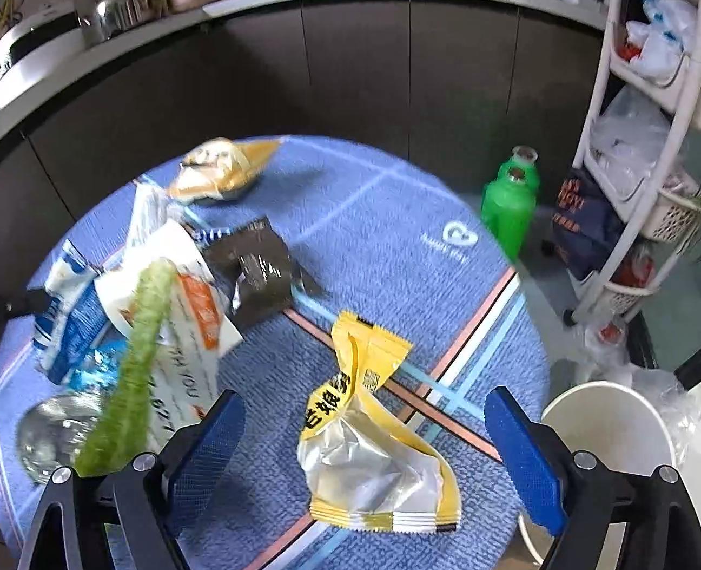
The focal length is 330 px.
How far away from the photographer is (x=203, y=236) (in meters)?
0.255

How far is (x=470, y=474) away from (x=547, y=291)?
0.910 metres

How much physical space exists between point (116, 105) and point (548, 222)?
1.375 meters

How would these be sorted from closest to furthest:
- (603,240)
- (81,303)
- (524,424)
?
1. (524,424)
2. (81,303)
3. (603,240)

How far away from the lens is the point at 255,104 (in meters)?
0.959

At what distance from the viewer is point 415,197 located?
281mm

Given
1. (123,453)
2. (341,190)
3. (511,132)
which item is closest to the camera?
(123,453)

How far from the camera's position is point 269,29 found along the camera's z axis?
2.483 feet

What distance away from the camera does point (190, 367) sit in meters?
0.160

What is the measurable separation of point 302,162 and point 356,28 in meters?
0.715

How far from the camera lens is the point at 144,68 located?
0.582 metres

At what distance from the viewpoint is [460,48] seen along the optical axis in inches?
28.59

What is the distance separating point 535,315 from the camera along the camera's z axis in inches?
32.66

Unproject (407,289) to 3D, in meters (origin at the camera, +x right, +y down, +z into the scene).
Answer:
(0.038, 0.003, 0.220)

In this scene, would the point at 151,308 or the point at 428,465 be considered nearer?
the point at 428,465

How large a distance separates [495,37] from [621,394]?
0.922 metres

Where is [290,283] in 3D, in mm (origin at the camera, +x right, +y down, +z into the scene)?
(-40, -1, 223)

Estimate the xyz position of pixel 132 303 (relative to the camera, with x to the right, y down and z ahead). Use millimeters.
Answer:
(-147, 10, 189)

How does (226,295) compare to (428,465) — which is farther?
(226,295)

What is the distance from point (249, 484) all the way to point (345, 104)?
103.3 cm

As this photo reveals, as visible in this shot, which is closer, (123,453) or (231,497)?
(123,453)

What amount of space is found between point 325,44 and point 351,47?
76 mm

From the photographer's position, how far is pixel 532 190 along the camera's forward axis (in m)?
0.725
